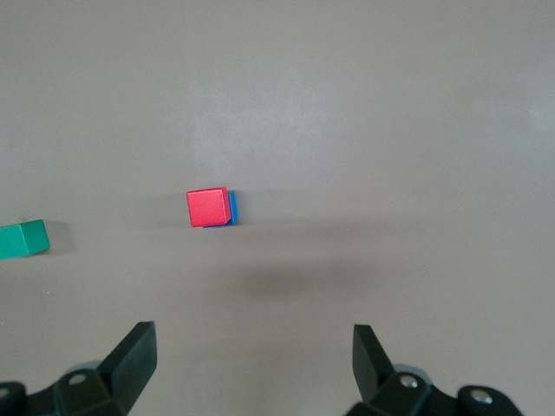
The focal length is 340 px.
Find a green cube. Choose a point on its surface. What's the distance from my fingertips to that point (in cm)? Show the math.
Where the fingertips would meet: at (257, 331), depth: about 16.4 cm
Green cube: at (23, 240), depth: about 50.6 cm
Ahead = object depth - fingertip depth = 50.6 - 16.4 = 34.2 cm
Right of the fingertips: about -37.9 cm
Down from the fingertips: about -1.2 cm
Straight-line distance = sqrt(ahead^2 + right^2 + down^2) = sqrt(34.2^2 + (-37.9)^2 + (-1.2)^2) = 51.1 cm
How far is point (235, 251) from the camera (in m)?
0.560
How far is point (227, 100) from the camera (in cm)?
53.0
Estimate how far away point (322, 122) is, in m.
0.535
